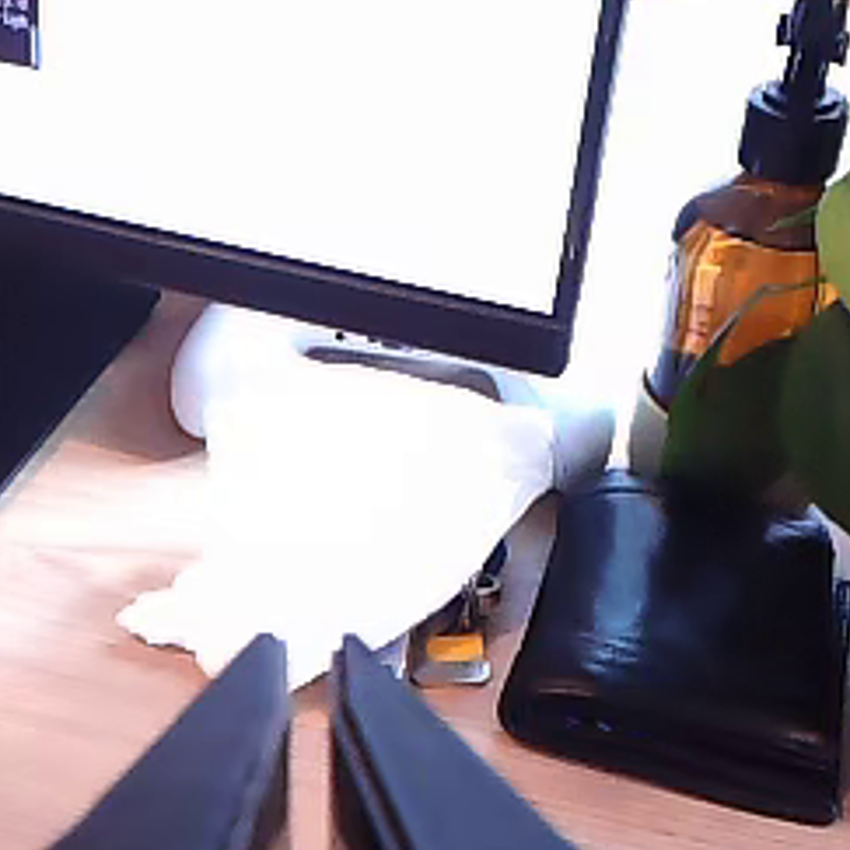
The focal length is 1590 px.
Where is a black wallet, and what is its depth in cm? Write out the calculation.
Location: (683, 662)
Edge pixels: (537, 599), (846, 677)
Apparent span = sqrt((846 - 537)**2 + (677 - 599)**2) = 319 px
Physical span ~ 8.9 cm
Distance from the camera = focal length * physical span / apparent span = 1590 * 8.9 / 319 = 44.4 cm
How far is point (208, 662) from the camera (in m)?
0.476
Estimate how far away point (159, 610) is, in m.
0.489
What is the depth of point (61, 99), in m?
0.441
